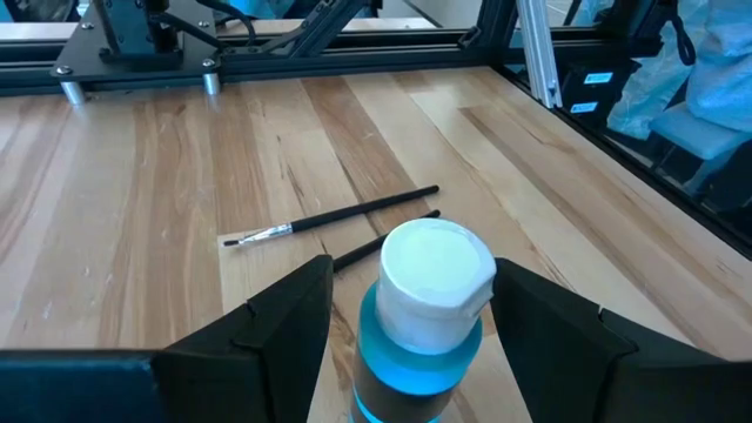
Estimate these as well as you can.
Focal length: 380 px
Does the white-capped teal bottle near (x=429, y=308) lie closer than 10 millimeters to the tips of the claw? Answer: No
